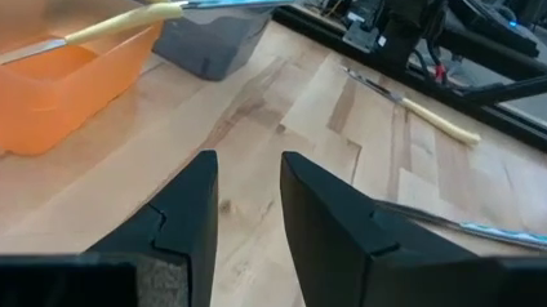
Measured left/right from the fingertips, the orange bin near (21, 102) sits thirteen centimetres left.
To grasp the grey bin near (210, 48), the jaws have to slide left.
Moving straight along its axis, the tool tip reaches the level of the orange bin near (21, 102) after fourteen centimetres.
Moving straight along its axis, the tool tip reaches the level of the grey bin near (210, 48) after thirty-five centimetres.
